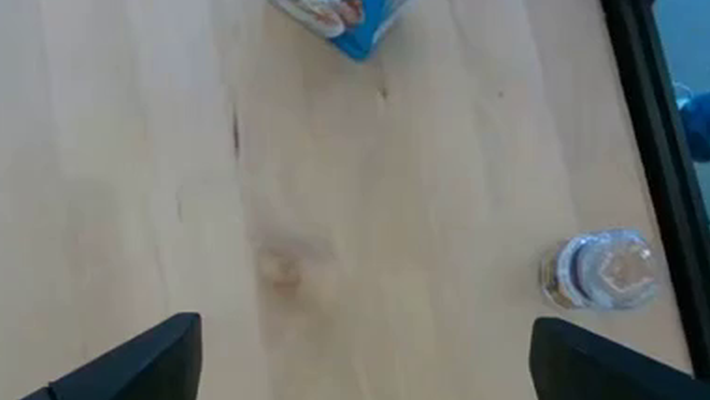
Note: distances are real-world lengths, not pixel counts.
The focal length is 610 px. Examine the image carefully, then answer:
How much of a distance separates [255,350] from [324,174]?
0.341ft

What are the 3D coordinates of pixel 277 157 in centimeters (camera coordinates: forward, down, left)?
(33.9, -2.3, 4.4)

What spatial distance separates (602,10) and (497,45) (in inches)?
2.90

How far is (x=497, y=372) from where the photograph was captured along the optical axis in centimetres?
33.3

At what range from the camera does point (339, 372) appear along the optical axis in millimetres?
320

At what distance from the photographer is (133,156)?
0.328 meters

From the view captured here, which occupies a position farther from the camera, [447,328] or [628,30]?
[628,30]

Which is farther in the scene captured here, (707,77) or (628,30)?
(707,77)

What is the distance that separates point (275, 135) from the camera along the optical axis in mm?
342

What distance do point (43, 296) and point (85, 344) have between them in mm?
34

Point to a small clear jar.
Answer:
[598, 270]

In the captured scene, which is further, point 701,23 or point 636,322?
point 701,23

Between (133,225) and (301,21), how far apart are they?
0.150 meters

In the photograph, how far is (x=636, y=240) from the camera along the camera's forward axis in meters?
0.298

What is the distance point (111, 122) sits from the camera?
33.0 cm

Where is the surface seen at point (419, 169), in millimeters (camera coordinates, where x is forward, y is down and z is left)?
(350, -17, -36)

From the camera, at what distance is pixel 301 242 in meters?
0.332

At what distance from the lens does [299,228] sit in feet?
1.093
